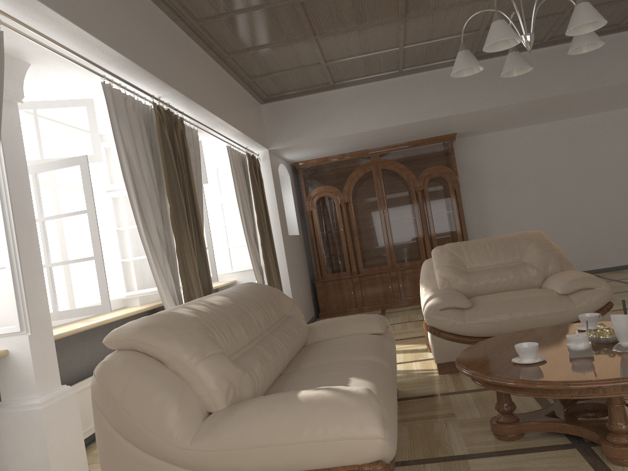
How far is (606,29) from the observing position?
609 cm

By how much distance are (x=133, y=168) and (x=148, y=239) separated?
447 millimetres

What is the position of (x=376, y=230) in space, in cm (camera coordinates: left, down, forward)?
(-89, -7, 801)

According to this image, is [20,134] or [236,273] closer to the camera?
[20,134]

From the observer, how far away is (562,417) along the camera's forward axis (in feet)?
8.56

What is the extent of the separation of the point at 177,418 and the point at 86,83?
245 cm

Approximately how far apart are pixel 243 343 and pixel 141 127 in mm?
1874

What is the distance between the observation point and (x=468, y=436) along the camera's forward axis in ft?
9.17

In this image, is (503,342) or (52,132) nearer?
(503,342)

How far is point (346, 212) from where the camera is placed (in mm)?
8057

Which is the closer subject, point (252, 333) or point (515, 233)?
point (252, 333)

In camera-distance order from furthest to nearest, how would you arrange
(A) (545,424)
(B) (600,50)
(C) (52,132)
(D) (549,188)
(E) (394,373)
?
(D) (549,188), (B) (600,50), (C) (52,132), (E) (394,373), (A) (545,424)

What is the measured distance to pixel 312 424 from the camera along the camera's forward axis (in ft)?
5.93

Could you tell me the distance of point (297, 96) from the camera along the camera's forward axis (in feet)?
21.9

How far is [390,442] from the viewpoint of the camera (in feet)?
5.94

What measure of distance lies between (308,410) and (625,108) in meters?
8.04

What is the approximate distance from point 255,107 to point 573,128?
4.80 m

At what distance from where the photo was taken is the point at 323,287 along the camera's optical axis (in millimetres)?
8081

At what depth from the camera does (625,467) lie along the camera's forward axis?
221 cm

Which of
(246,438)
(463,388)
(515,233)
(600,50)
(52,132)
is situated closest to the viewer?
(246,438)

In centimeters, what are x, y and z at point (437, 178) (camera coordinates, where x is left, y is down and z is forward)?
(-175, -80, 788)

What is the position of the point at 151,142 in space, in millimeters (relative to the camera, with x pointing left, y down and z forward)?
(1110, -637, 3822)

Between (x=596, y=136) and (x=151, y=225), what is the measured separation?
23.0 ft
